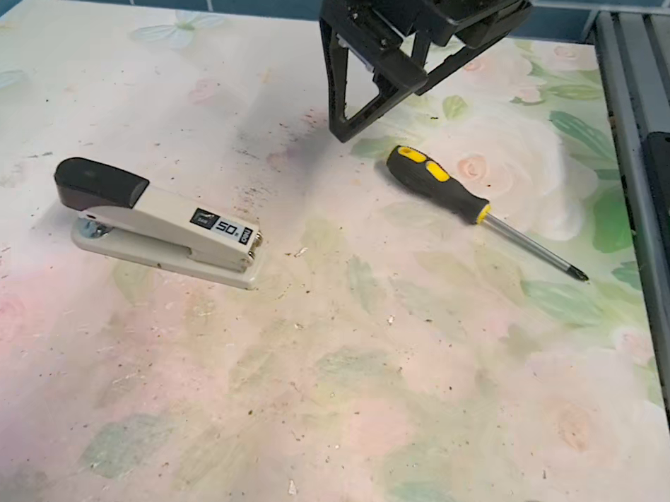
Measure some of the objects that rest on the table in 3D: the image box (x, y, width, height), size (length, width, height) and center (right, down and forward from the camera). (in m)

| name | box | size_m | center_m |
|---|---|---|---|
| white and black stapler | [54, 157, 209, 132] | [0.148, 0.027, 0.061] | [-0.119, -0.014, 0.312] |

